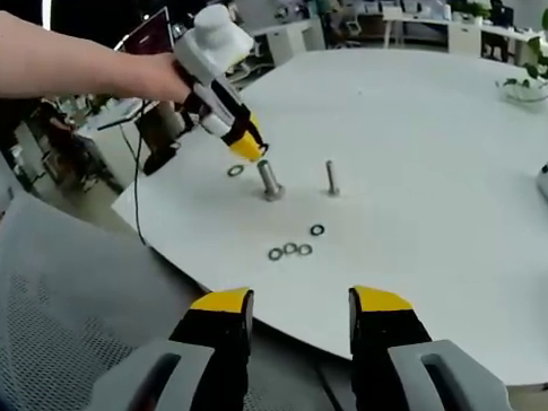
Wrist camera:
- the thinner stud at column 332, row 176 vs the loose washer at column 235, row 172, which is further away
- The loose washer is deeper.
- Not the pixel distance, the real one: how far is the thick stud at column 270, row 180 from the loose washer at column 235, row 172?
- Looks like 136 millimetres.
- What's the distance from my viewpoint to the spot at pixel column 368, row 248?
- Approximately 276 millimetres.
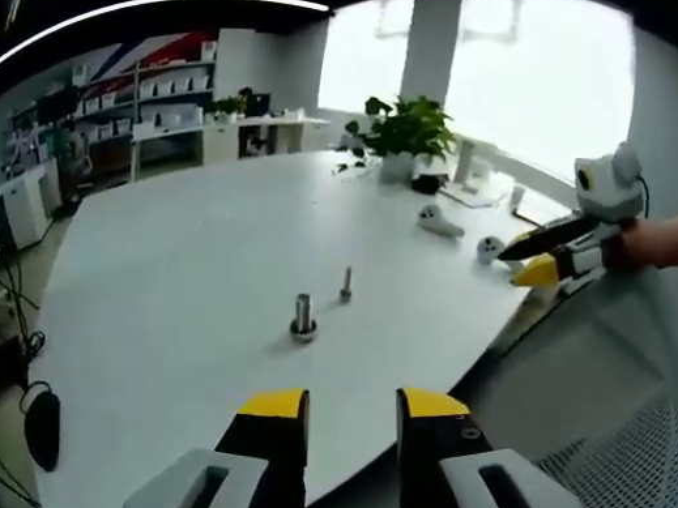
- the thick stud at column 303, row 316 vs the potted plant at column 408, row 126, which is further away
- The potted plant is deeper.
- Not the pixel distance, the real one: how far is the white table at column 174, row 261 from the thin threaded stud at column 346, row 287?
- Looks like 336 millimetres.
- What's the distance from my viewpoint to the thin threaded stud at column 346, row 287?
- Approximately 417 millimetres.
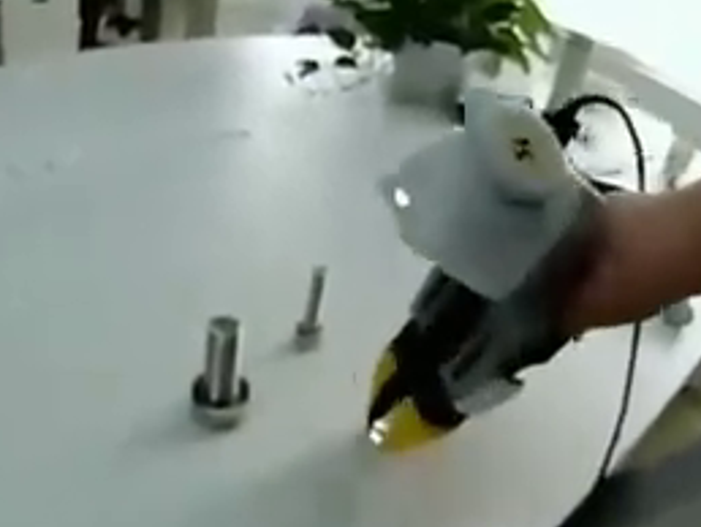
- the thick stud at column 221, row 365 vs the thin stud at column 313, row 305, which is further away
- The thin stud is deeper.
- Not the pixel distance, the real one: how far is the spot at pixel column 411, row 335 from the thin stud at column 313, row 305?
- Looks like 93 millimetres.
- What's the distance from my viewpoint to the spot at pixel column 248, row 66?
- Approximately 1067 millimetres.
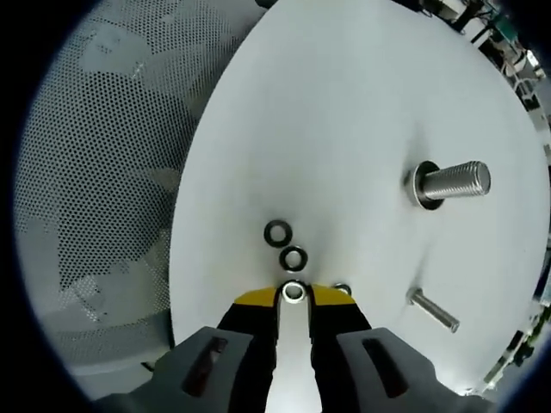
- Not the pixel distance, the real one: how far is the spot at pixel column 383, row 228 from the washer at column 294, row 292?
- Looks like 80 millimetres.
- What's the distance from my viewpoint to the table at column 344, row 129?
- Approximately 122 millimetres.
